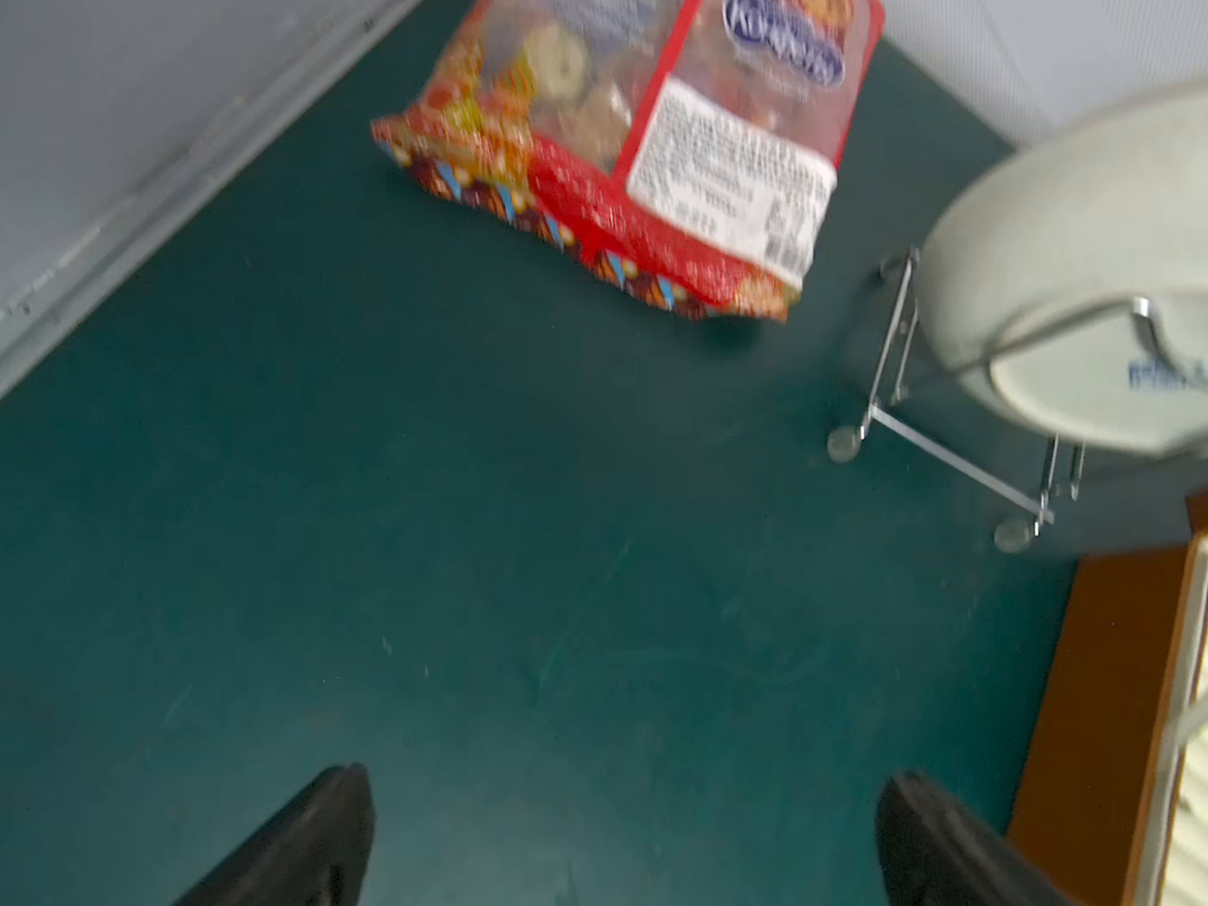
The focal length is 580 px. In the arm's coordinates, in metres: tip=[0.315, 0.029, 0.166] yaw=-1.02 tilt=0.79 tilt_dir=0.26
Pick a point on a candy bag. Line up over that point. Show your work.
Candy bag: at (633, 108)
Where the gripper would land: (521, 711)
Error right in the image: about 0.034 m
Error up in the image: about 0.250 m
Image right, in the arm's axes = (cos(yaw), sin(yaw)) = (cos(-1.02), sin(-1.02)) = (0.523, -0.852)
Image up, in the arm's axes = (-sin(yaw), cos(yaw)) = (0.852, 0.523)
Move = error right * image right + error up * image up = 0.034 * (0.523, -0.852) + 0.250 * (0.852, 0.523) = (0.231, 0.102) m
Target = tip + move = (0.315, 0.029) + (0.231, 0.102) = (0.546, 0.131) m
Length of the move = sqrt(0.231^2 + 0.102^2) = 0.253 m
Lined up before moving (within 0.02 m)? 0.253 >= 0.02, so no
